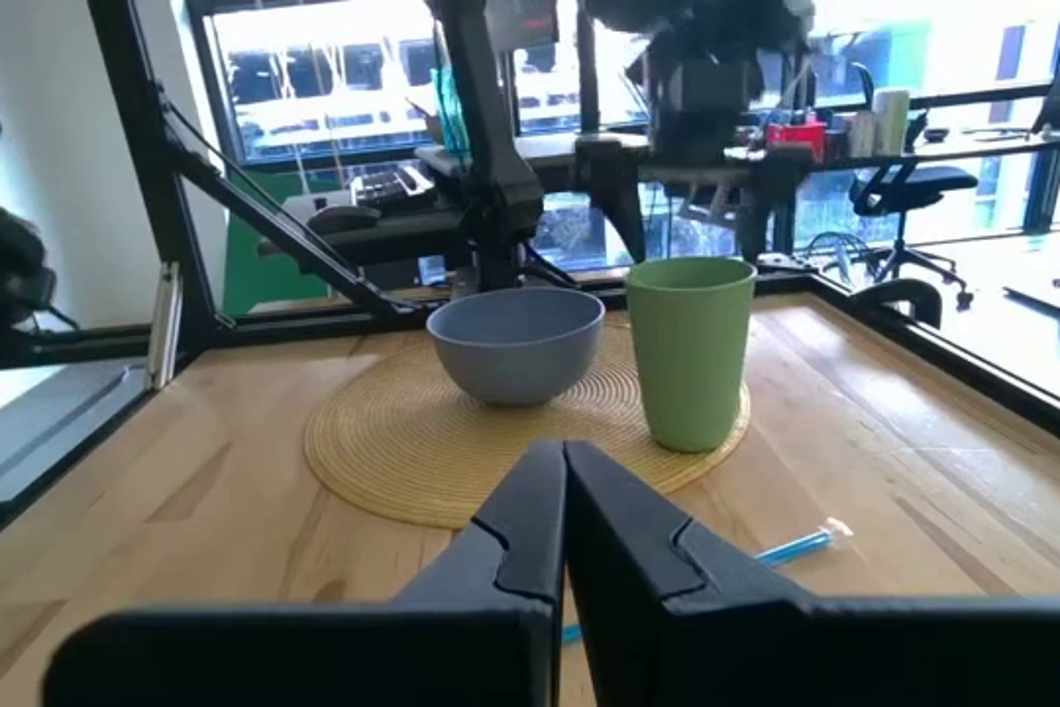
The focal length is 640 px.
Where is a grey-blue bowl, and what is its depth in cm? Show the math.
Location: (485, 350)
Edges: (434, 346), (595, 346)
Apparent size = 595 - 434 = 161 px
Actual size ≈ 12.3 cm
Distance = focal length * actual size / apparent size = 640 * 12.3 / 161 = 48.9 cm
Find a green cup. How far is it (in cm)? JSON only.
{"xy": [689, 293], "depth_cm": 38.3}
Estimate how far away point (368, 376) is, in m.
0.623
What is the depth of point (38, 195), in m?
2.883
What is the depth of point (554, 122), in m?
3.260
